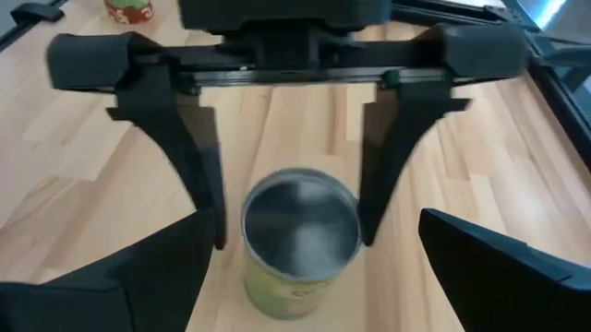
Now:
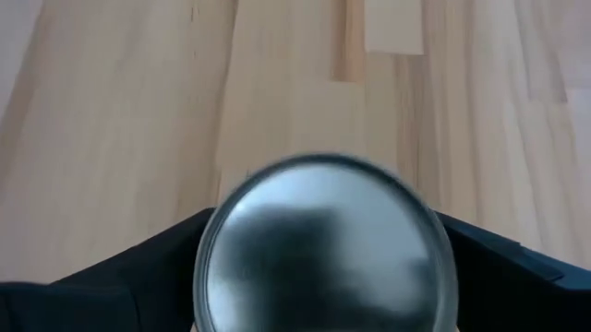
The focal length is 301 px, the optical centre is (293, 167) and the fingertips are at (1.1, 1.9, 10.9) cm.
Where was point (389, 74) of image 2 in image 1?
[360, 154]
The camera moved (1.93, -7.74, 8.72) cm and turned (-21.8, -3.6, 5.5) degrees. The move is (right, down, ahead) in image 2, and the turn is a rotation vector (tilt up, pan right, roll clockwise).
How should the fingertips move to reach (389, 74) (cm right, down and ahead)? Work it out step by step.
In image 1: (360, 154)
Lens distortion: small
With the camera's turn undone = (360, 154) rotated by (21.8, 3.6, -5.5) degrees = (381, 22)
Shift in y = 22 - 74 = -52 px
Pixels from centre = 22 - 167 = -145 px
Depth = (focal length * move down - pixels from centre * move ahead) / shift = (301 * (-7.74) - (-145) * 8.72) / (-52) = (-2329.74 - (-1264.4)) / (-52) = -1065.34 / (-52) = 20.5 cm
Right of the camera = (x - centre x) * depth / focal length = (389 - 293) * 20.5 / 301 = 6.5 cm
Down from the camera = (y - centre y) * depth / focal length = (74 - 167) * 20.5 / 301 = -6.3 cm
From the fingertips = (right, down, depth) - fingertips = (6.5, -6.3, 20.5) - (1.1, 1.9, 10.9) = (5.4, -8.2, 9.6) cm
Between the fingers? no
